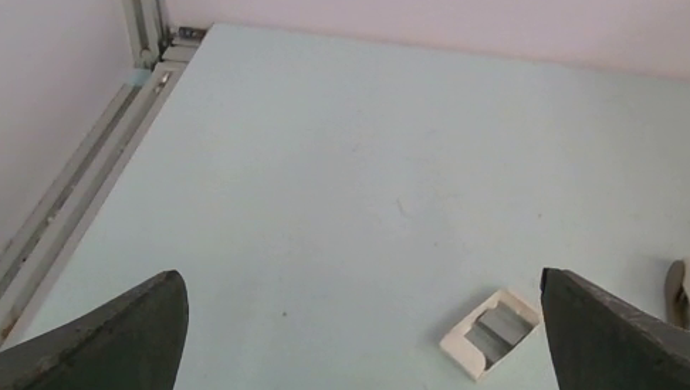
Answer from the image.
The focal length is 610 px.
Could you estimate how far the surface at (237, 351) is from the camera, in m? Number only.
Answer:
0.35
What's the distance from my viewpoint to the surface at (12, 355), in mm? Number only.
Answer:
94
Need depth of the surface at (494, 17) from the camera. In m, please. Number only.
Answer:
0.58
